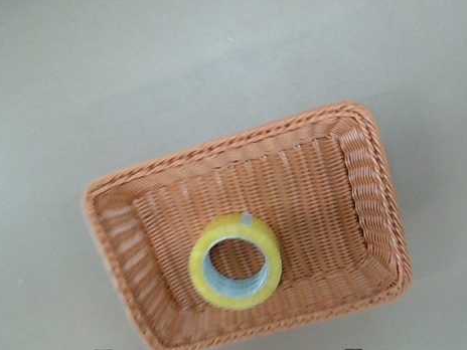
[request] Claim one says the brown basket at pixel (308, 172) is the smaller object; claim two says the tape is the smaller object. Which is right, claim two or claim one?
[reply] claim two
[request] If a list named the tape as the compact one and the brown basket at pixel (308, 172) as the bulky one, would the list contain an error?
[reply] no
